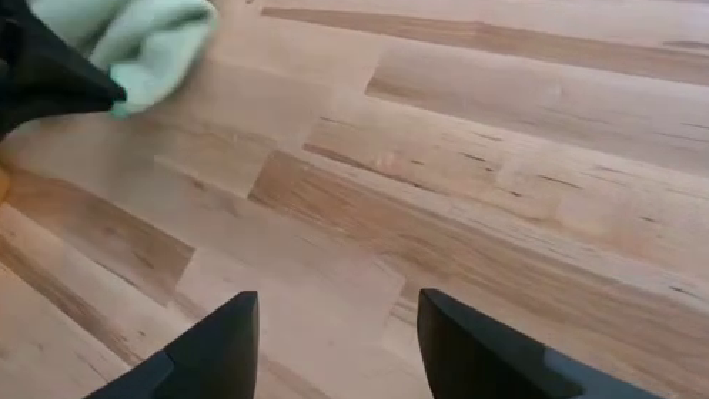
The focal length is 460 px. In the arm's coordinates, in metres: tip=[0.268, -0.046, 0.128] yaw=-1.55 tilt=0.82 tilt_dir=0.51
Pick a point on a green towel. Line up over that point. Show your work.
Green towel: at (130, 17)
Where the gripper would land: (448, 356)
Gap right in the picture ≈ -0.186 m
Gap up in the picture ≈ 0.236 m
Picture right, in the arm's axes = (cos(yaw), sin(yaw)) = (cos(-1.55), sin(-1.55)) = (0.021, -1.000)
Picture up, in the arm's axes = (-sin(yaw), cos(yaw)) = (1.000, 0.021)
Move = gap right * picture right + gap up * picture up = -0.186 * (0.021, -1.000) + 0.236 * (1.000, 0.021) = (0.232, 0.191) m
Goal = tip + move = (0.268, -0.046) + (0.232, 0.191) = (0.500, 0.145) m
Length of the move = sqrt(0.232^2 + 0.191^2) = 0.301 m
Lined up before moving (within 0.02 m)? 0.301 >= 0.02, so no
